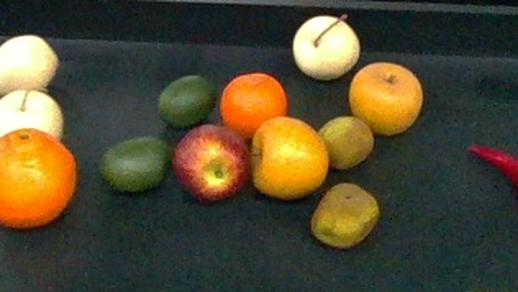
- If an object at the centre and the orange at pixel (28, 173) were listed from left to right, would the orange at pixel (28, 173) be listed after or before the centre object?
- Before
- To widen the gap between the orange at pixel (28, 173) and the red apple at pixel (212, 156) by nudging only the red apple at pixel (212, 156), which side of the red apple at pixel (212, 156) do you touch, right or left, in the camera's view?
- Left
